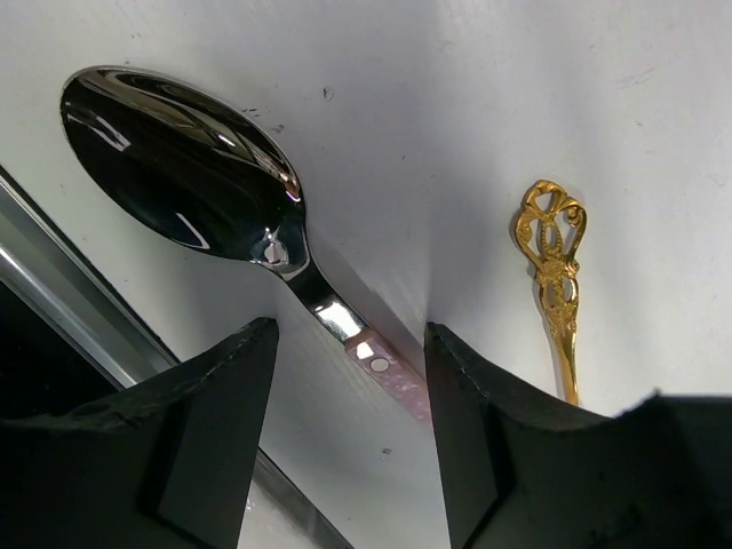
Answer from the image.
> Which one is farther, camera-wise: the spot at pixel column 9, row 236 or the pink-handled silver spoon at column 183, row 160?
spot at pixel column 9, row 236
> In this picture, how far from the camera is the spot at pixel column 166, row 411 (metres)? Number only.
0.072
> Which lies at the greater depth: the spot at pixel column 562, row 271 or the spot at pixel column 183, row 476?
spot at pixel column 562, row 271
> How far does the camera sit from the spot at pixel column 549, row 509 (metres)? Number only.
0.053
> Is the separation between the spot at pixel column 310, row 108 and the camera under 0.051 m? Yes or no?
No.
